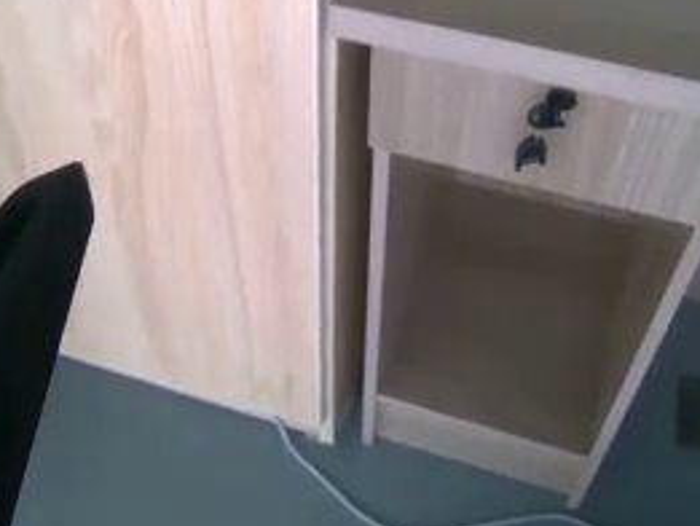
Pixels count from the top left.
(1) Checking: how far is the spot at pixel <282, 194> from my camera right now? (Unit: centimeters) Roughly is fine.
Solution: 75 cm
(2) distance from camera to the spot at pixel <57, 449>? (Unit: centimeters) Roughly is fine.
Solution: 106 cm
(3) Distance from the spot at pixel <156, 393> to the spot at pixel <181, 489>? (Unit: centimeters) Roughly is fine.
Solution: 13 cm
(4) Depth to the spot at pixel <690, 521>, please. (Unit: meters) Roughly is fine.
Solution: 1.05 m
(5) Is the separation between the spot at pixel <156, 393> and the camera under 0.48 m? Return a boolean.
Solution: False
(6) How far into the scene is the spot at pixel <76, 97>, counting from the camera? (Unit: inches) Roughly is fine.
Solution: 29 in
